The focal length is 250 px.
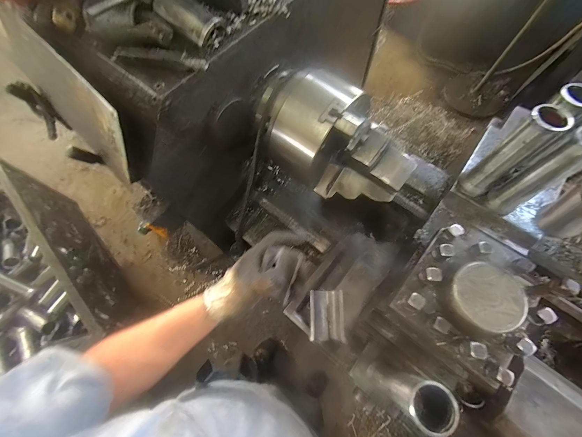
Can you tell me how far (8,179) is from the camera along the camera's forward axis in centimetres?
106.5

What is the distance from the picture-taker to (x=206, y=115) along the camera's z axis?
435mm

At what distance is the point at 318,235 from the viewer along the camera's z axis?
0.601 m

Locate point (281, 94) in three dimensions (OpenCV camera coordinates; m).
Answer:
(-0.017, -0.218, 0.447)

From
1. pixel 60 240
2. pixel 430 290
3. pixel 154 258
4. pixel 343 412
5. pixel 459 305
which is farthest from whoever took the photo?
pixel 154 258

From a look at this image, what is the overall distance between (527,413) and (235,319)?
1175mm

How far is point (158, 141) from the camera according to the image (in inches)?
15.59

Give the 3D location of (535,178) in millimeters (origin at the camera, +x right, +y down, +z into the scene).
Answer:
(418, -68, 435)

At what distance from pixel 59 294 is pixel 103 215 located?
76.0 cm

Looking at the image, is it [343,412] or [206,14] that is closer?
[206,14]

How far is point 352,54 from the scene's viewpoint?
0.736m

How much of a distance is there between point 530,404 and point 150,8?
79.5 cm

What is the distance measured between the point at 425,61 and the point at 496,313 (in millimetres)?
2226

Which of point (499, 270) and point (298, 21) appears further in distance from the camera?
point (298, 21)

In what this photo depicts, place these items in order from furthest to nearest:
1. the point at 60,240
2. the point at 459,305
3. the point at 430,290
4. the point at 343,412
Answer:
the point at 343,412 > the point at 60,240 > the point at 430,290 > the point at 459,305

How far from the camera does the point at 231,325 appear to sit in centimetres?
131.8

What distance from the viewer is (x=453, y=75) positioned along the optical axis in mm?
1858

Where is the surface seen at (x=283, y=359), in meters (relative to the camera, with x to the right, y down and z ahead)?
(-0.036, 0.675, 1.222)

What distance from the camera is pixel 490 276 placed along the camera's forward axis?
0.317 m

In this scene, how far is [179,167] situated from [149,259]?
1153mm

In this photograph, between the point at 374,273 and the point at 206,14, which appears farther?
the point at 374,273

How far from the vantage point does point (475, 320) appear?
0.300m

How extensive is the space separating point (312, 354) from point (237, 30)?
1.189 metres
